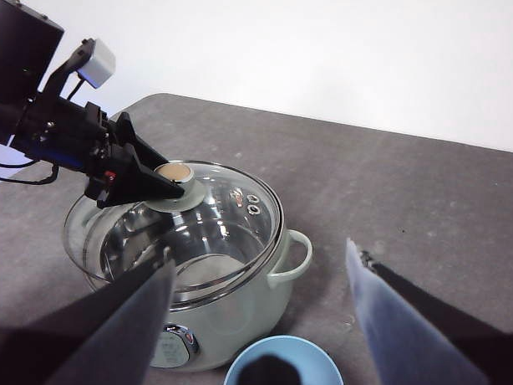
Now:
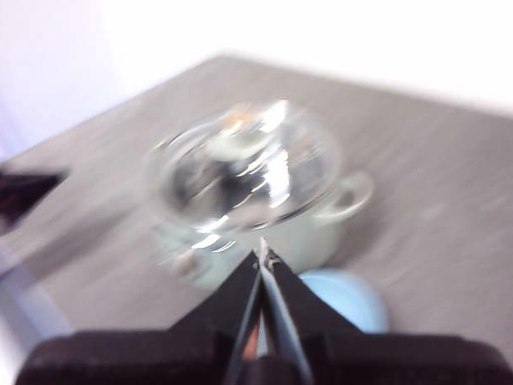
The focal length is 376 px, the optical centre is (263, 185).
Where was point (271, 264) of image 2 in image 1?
on the gripper
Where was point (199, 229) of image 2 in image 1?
hidden
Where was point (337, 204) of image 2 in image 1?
[284, 263]
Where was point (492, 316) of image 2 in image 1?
hidden
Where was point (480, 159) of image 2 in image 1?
[407, 195]
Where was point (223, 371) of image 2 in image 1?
on the gripper
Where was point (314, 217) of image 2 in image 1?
[263, 281]
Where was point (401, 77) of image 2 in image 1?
[327, 119]
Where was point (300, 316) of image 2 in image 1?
on the gripper
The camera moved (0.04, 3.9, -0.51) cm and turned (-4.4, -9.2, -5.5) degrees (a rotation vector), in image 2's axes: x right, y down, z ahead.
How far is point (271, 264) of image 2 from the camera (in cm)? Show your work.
In image 1: it moves with the camera, so can't triangulate
Estimated depth ≈ 11.5 cm
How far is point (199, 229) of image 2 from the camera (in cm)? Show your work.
In image 1: hidden, so can't triangulate
Estimated depth ≈ 39.4 cm
